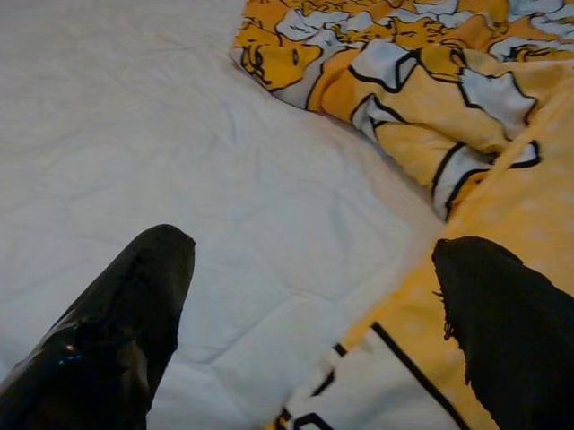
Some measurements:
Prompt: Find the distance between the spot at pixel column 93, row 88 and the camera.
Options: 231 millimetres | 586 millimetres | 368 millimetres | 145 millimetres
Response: 586 millimetres

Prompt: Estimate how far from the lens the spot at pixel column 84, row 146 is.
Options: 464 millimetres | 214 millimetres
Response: 464 millimetres

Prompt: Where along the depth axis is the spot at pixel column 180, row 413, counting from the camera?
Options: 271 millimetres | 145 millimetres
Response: 271 millimetres

